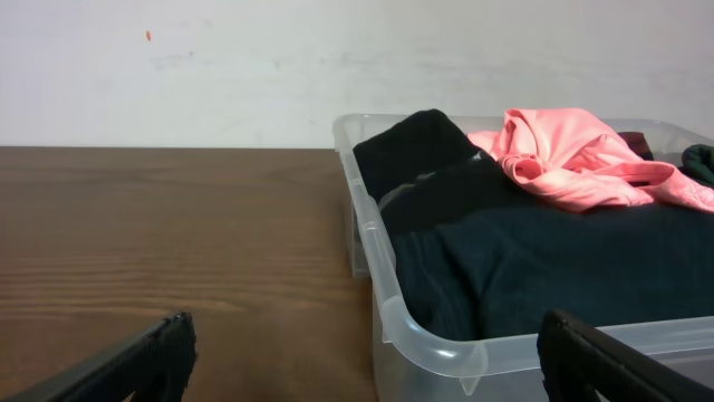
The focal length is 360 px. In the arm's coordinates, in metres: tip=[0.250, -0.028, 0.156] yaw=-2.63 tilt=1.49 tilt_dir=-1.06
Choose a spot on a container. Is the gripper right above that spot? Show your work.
Container: at (432, 367)
Where the gripper would land: below the picture
Offset right in the picture ≈ 0.032 m
Offset up in the picture ≈ 0.022 m
Picture right, in the arm's axes = (cos(yaw), sin(yaw)) = (cos(-2.63), sin(-2.63)) = (-0.872, -0.490)
Picture up, in the arm's axes = (-sin(yaw), cos(yaw)) = (0.490, -0.872)
Move = offset right * picture right + offset up * picture up = 0.032 * (-0.872, -0.490) + 0.022 * (0.490, -0.872) = (-0.017, -0.035) m
Target = tip + move = (0.250, -0.028) + (-0.017, -0.035) = (0.233, -0.063) m
Length of the move = sqrt((-0.017)^2 + (-0.035)^2) = 0.039 m
Lined up (within 0.02 m)? 0.039 >= 0.02, so no
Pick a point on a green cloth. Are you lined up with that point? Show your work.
Green cloth: at (697, 155)
Where the gripper would land: below the picture
Offset right in the picture ≈ 0.298 m
Offset up in the picture ≈ 0.227 m
Picture right, in the arm's axes = (cos(yaw), sin(yaw)) = (cos(-2.63), sin(-2.63)) = (-0.872, -0.490)
Picture up, in the arm's axes = (-sin(yaw), cos(yaw)) = (0.490, -0.872)
Move = offset right * picture right + offset up * picture up = 0.298 * (-0.872, -0.490) + 0.227 * (0.490, -0.872) = (-0.149, -0.344) m
Target = tip + move = (0.250, -0.028) + (-0.149, -0.344) = (0.101, -0.372) m
Length of the move = sqrt((-0.149)^2 + (-0.344)^2) = 0.375 m
Lined up (within 0.02 m)? 0.375 >= 0.02, so no
